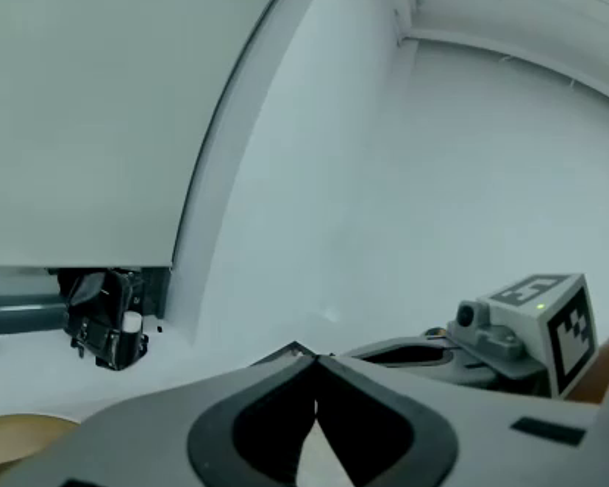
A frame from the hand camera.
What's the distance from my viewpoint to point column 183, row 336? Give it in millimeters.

823mm

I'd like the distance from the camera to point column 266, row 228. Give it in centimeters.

93.0cm

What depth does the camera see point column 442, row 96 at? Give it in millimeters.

1284mm

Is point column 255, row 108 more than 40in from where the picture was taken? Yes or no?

no

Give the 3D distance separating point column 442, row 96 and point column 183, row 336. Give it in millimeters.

2142mm

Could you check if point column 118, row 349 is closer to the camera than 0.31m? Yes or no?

no

